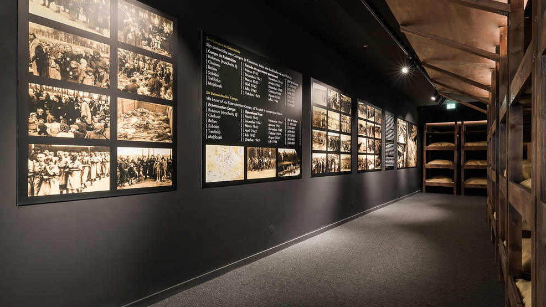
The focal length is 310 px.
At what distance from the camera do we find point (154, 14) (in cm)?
259

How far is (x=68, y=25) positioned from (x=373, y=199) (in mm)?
6622

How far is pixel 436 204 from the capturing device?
832 centimetres

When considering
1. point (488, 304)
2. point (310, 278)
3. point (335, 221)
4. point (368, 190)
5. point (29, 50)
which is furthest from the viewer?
point (368, 190)

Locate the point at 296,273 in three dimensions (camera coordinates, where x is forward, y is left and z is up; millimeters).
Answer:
(3239, -249, -1269)

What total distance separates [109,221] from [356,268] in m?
2.53

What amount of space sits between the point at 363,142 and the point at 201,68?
452cm

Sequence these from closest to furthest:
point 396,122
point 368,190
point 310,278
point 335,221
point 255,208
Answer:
point 310,278 → point 255,208 → point 335,221 → point 368,190 → point 396,122

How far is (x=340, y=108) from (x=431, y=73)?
1.70m

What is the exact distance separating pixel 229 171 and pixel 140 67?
4.41 feet

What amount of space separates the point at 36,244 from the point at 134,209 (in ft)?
2.14

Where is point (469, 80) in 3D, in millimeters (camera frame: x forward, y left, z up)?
(4031, -2579, 953)

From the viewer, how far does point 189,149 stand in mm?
2875

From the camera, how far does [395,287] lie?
288cm

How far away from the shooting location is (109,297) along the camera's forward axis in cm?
226

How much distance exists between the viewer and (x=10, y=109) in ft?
5.99

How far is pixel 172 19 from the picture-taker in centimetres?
273

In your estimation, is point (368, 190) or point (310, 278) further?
point (368, 190)

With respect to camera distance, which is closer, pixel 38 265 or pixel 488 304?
pixel 38 265

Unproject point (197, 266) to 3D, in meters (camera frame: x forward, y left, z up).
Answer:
(2.95, 0.72, -1.09)

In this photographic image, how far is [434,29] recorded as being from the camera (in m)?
3.03

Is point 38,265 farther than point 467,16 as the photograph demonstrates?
No

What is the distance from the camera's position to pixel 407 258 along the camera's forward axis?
373 cm
